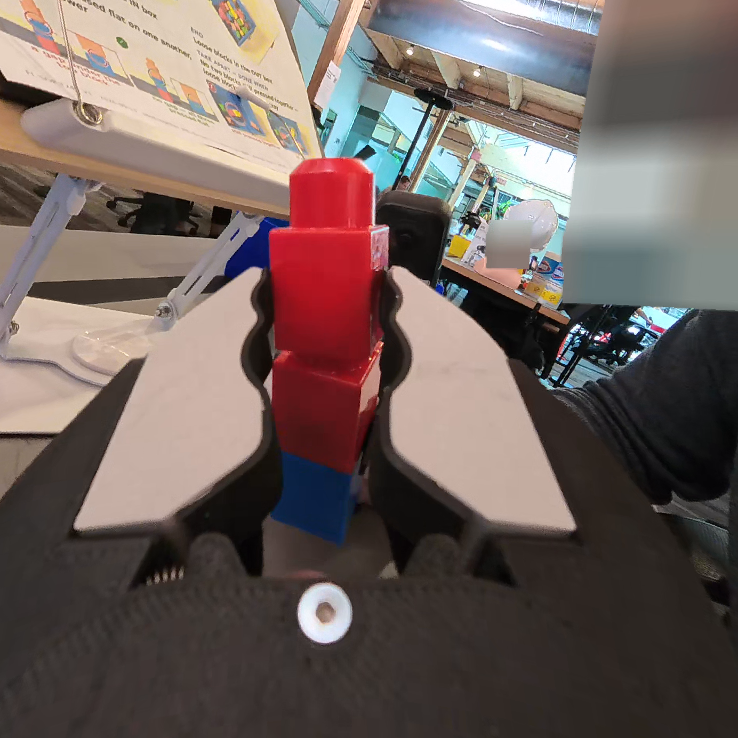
Q1. How far back from the lens is the surface at (207, 515) (millimeters)? A rough figure will do. Don't use digits.
A1. sixty-six millimetres

Q2. What depth would a depth sensor at the camera report for the top red block @ (323, 289) (millimeters)? A rough figure will do. Don't use digits.
A2. one hundred twenty-three millimetres

Q3. Say which is nearer to the lens: the blue block @ (314, 495) or the surface at (588, 329).
A3. the blue block @ (314, 495)

Q4. Need to know the nearer one: the surface at (117, 307) or the surface at (155, 98).
A4. the surface at (155, 98)

Q5. If I'm looking through this camera, how far away is the surface at (143, 225) (millimeters)? A rough figure will do. Don't use digits.
A5. two thousand three hundred twenty-three millimetres

